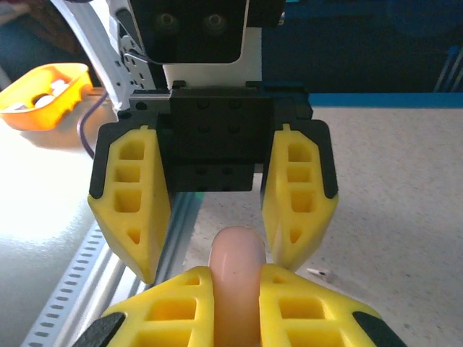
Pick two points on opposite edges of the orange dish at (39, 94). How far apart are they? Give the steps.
Actual size ≈ 24.6 cm
Edges: (7, 124), (86, 66)
Size in pixels = √((86 - 7)² + (124 - 66)²) = 98 px
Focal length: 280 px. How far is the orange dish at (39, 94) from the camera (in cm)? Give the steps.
Depth = focal length × actual size / size in pixels = 280 × 24.6 / 98 = 70.3 cm
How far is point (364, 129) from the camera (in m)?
0.575
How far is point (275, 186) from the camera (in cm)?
11.9
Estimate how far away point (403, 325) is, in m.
0.320
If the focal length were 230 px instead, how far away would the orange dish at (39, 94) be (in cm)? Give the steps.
Depth = focal length × actual size / size in pixels = 230 × 24.6 / 98 = 57.7 cm
